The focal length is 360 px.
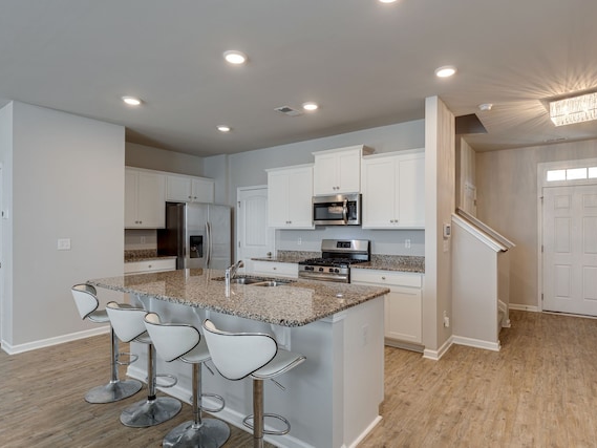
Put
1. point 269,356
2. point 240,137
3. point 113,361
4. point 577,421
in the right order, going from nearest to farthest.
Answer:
1. point 269,356
2. point 577,421
3. point 113,361
4. point 240,137

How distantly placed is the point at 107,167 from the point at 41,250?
3.93 feet

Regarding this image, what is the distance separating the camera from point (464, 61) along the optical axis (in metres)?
2.80

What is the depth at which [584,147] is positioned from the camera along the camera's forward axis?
5227mm

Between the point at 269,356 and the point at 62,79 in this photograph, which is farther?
the point at 62,79

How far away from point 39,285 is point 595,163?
290 inches

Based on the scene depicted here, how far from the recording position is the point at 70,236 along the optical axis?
13.8 feet

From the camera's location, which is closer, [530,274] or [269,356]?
[269,356]

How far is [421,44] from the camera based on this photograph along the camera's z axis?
2.56 m

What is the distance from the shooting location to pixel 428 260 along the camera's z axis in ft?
12.0

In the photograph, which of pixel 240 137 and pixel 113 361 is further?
pixel 240 137

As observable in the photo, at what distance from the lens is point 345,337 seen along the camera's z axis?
6.89 ft

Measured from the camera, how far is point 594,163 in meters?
5.15

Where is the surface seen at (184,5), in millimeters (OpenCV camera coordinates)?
(-674, -1289, 2159)

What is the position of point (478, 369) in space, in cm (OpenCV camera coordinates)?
(169, 136, 334)

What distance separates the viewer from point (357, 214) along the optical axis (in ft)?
14.7

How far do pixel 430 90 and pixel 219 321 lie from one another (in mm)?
2781

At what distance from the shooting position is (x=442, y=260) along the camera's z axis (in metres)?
3.76

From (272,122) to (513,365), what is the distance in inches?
147

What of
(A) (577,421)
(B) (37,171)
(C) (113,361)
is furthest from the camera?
(B) (37,171)

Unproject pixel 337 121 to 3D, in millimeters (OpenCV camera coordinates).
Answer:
(480, -1262, 4439)

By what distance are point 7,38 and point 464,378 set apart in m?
4.43

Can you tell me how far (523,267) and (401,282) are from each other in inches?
124
